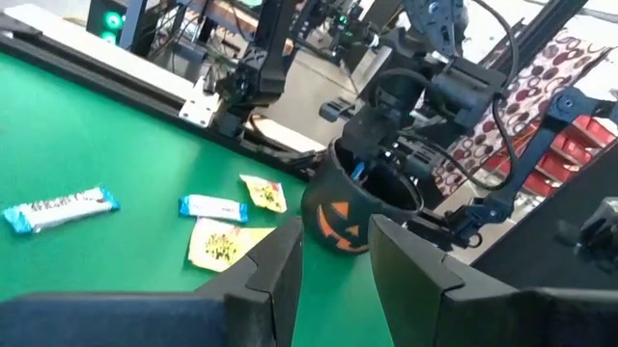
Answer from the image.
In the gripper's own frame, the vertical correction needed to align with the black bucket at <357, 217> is 14.8 cm down.
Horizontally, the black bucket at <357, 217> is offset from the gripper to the right.
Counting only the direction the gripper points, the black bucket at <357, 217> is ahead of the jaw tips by 29.5 cm.
